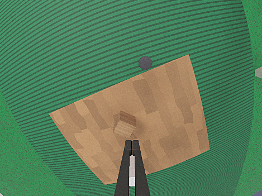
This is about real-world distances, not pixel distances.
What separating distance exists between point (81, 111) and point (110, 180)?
0.232m

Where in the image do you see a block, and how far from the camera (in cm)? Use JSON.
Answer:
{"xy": [124, 124], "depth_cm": 25.2}

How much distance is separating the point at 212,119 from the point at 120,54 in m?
0.251

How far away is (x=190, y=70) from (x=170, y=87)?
0.171 feet

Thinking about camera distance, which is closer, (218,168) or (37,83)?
(37,83)

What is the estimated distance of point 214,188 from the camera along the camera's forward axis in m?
0.429

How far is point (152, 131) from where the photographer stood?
1.003ft

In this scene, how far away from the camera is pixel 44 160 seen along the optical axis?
13.62 inches

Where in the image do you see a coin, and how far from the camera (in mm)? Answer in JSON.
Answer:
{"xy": [145, 62], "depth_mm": 250}

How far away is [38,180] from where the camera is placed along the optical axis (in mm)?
1700

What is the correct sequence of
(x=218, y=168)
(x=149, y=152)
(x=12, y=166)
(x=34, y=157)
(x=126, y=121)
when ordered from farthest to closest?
(x=12, y=166) > (x=34, y=157) > (x=218, y=168) > (x=149, y=152) > (x=126, y=121)

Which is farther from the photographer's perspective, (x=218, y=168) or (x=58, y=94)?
(x=218, y=168)

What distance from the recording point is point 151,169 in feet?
1.160

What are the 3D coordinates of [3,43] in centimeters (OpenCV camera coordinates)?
(-29.8, -11.6, 22.4)

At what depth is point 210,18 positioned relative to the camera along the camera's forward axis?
21.9cm

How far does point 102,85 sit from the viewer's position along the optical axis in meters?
0.266

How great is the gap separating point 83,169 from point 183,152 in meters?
0.271

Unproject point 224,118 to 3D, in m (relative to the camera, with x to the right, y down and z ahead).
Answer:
(0.228, 0.054, 0.302)

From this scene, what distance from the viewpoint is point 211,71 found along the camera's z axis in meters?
0.259
